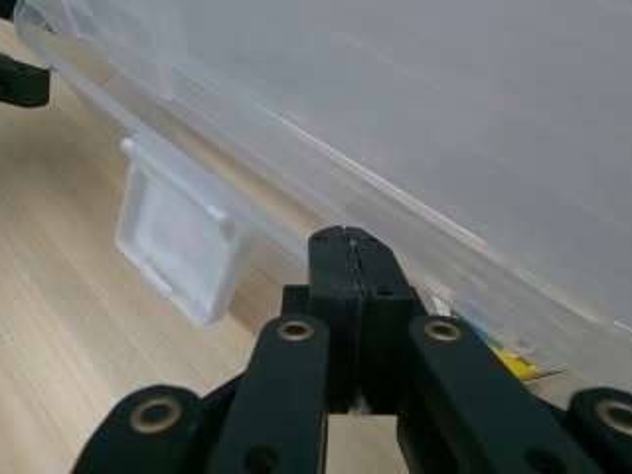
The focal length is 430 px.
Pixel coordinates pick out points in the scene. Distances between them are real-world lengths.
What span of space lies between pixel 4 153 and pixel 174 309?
0.205m

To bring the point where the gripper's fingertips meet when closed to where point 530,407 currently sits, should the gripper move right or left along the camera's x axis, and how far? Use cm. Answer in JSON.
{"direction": "right", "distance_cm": 2.2}

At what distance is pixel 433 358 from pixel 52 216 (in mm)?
296

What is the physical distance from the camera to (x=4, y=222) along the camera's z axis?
288 millimetres

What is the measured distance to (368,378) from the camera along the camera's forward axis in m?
0.083

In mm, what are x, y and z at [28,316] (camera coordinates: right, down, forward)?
(-172, 48, 251)

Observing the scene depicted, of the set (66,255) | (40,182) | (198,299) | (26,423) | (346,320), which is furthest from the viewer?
(40,182)

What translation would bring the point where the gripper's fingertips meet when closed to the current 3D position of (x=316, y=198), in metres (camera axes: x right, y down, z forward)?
(-0.006, -0.030, 0.151)

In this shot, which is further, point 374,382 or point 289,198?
point 289,198

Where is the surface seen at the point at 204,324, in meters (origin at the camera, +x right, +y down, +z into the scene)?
(-0.047, 0.037, 0.179)

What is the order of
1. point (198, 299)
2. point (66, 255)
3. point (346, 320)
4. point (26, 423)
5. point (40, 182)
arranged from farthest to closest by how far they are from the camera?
point (40, 182) > point (66, 255) > point (26, 423) > point (198, 299) > point (346, 320)

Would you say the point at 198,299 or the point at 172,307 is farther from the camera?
the point at 172,307

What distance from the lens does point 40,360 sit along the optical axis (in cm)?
23.6

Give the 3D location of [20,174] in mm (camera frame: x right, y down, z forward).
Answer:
(-216, -46, 307)

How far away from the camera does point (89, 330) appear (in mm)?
242

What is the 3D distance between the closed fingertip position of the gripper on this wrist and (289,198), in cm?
16.0

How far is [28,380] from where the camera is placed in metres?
0.232

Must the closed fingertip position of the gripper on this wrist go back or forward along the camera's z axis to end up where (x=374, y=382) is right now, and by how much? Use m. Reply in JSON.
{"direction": "back", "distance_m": 0.030}

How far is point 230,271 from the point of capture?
0.558 feet

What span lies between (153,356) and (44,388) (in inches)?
2.43

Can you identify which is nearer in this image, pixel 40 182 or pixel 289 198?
pixel 289 198

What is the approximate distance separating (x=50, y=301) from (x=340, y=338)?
0.239m

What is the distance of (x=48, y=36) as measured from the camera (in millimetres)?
254

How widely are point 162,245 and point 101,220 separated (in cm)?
11.7

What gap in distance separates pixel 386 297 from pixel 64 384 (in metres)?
0.221

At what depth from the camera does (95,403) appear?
8.72 inches

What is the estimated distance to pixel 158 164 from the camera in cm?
16.3
